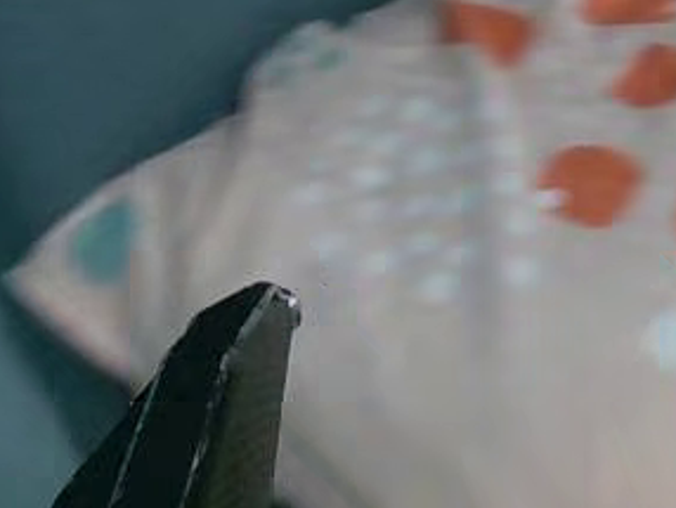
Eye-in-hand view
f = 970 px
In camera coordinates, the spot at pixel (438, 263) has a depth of 0.40 m.
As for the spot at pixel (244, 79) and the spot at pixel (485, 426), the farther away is the spot at pixel (244, 79).
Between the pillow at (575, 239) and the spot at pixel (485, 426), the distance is 0.09 m.
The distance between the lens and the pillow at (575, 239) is 0.40 m.
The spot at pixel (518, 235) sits 0.40 m from the camera.
